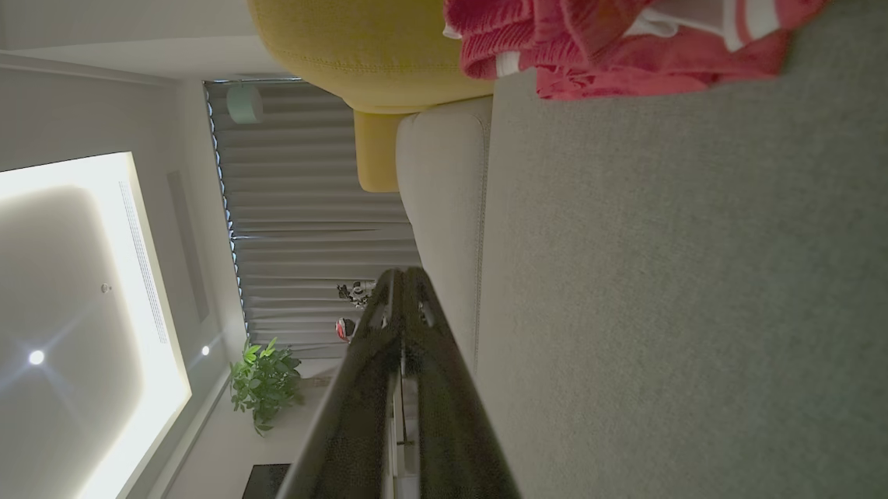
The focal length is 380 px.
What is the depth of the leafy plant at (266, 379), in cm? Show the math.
Actual span ≈ 69.9 cm
Endpoints: (236, 409), (292, 354)
Apparent span = √((292 − 236)² + (409 − 354)²) = 78 px
Distance from the camera = focal length × actual span ÷ apparent span = 380 × 69.9 ÷ 78 = 340.5 cm
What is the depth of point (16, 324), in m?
1.98
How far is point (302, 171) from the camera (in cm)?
381.9
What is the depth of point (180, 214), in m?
3.62
